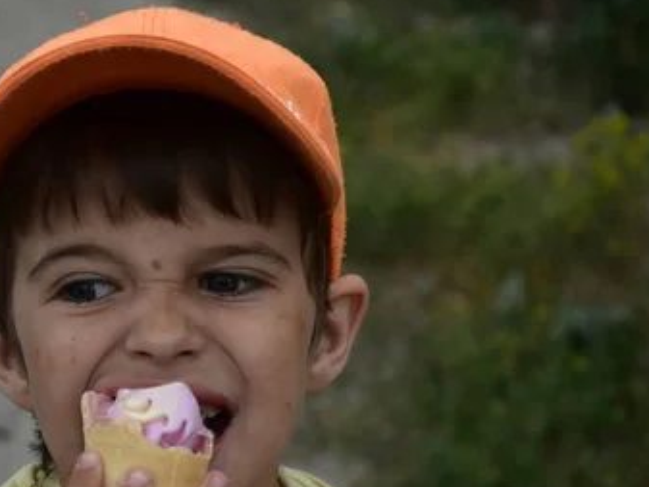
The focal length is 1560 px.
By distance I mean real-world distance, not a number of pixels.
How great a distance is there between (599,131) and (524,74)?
0.63 meters

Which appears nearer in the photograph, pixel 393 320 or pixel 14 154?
pixel 14 154

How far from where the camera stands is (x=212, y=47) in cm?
175

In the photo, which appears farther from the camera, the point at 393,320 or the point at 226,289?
the point at 393,320

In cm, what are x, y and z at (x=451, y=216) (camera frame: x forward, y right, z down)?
(434, 35, -7)

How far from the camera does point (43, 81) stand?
1754 mm

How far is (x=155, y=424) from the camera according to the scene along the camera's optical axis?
1.61 metres

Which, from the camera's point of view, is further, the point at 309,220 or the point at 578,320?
the point at 578,320

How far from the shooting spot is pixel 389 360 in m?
3.85

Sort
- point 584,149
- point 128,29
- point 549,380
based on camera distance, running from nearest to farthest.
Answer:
1. point 128,29
2. point 549,380
3. point 584,149

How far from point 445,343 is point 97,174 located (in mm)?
2162

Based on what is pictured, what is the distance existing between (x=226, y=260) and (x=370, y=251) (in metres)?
2.47

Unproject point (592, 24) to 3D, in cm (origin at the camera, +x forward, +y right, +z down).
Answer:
(501, 86, -70)

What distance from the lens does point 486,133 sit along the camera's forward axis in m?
4.93

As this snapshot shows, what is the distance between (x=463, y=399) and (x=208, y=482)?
2076mm

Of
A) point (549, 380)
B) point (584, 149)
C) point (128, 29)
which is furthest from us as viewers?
point (584, 149)

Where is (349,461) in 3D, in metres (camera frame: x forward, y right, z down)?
(3.48, 0.06, 0.49)

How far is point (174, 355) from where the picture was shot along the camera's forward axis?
1701 millimetres

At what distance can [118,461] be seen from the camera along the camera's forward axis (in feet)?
5.29

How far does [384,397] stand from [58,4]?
8.07ft

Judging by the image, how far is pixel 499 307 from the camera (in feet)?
13.0

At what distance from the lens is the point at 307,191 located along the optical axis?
1878 mm

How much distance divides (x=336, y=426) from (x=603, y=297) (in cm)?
89
